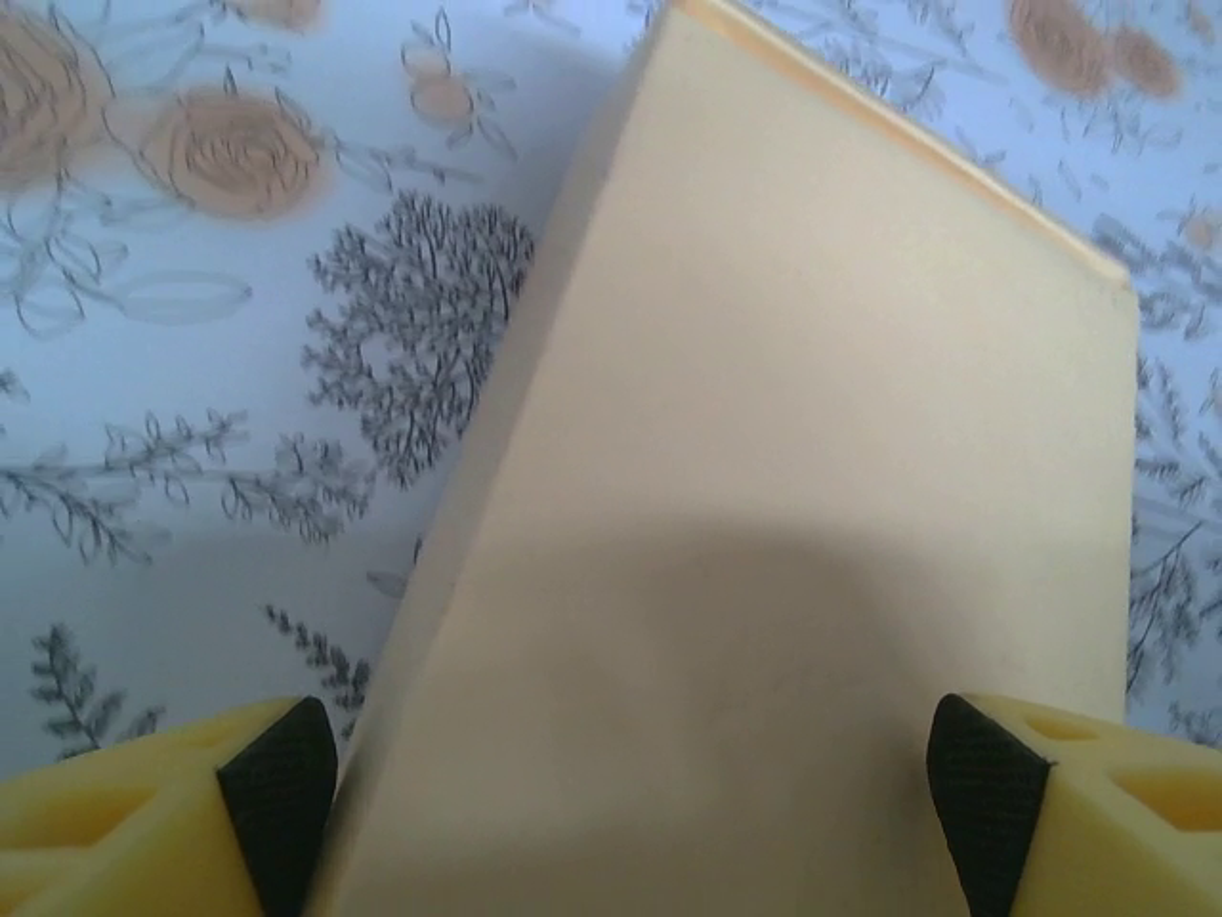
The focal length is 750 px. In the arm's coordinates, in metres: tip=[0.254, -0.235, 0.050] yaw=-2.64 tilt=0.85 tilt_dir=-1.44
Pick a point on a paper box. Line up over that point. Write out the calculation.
Paper box: at (791, 482)
Spot straight below the gripper: (631, 731)
Offset right in the image ≈ 0.020 m
Offset up in the image ≈ 0.031 m
Image right, in the arm's axes = (cos(yaw), sin(yaw)) = (cos(-2.64), sin(-2.64)) = (-0.877, -0.481)
Image up, in the arm's axes = (-sin(yaw), cos(yaw)) = (0.481, -0.877)
Move = offset right × image right + offset up × image up = 0.020 × (-0.877, -0.481) + 0.031 × (0.481, -0.877) = (-0.003, -0.037) m
New position = tip + move = (0.254, -0.235) + (-0.003, -0.037) = (0.251, -0.272) m
Length of the move = √((-0.003)² + (-0.037)²) = 0.037 m
Lined up to begin with (within 0.02 m)? 0.037 ≥ 0.02, so no
